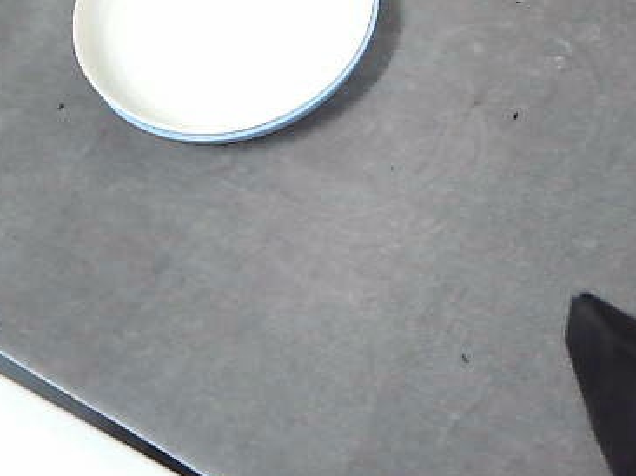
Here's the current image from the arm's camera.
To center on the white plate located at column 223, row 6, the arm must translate left.
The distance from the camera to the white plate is 21in.
